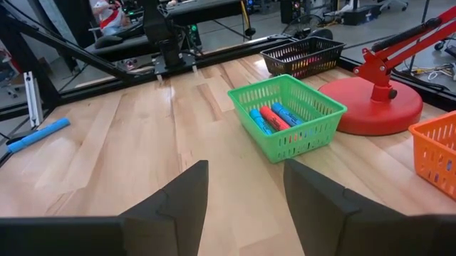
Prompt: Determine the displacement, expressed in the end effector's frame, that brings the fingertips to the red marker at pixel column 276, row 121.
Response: 6.6 centimetres right, then 5.8 centimetres down, then 24.1 centimetres forward

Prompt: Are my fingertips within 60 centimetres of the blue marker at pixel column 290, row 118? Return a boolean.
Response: true

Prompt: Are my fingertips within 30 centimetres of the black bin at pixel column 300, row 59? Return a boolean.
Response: false

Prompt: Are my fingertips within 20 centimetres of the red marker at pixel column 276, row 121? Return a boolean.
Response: false

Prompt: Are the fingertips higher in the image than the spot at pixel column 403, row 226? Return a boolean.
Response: true

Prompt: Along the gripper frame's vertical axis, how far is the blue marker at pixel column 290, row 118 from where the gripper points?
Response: 5.3 centimetres down

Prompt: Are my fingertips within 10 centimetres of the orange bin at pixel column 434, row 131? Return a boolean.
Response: false

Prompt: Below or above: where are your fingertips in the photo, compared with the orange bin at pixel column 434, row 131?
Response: below

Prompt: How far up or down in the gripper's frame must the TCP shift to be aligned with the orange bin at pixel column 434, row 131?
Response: 3.1 centimetres down

